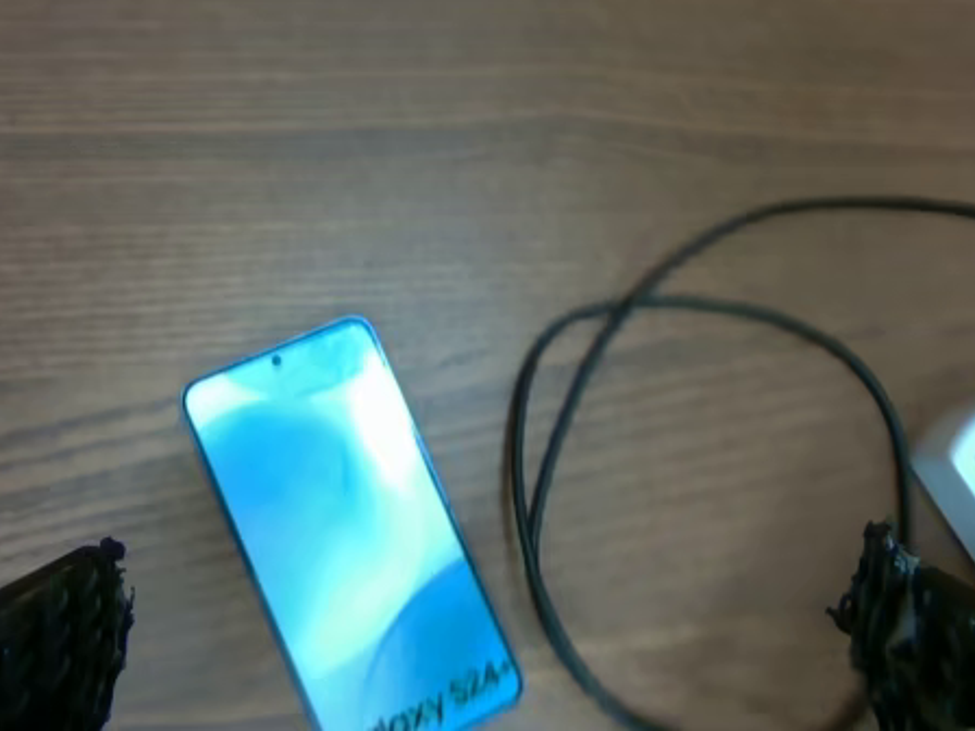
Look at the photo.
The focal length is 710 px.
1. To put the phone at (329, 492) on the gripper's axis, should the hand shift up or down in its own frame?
down
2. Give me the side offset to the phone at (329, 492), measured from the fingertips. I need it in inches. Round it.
2 in to the left
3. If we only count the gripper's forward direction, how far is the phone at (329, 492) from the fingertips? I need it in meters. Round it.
about 0.14 m
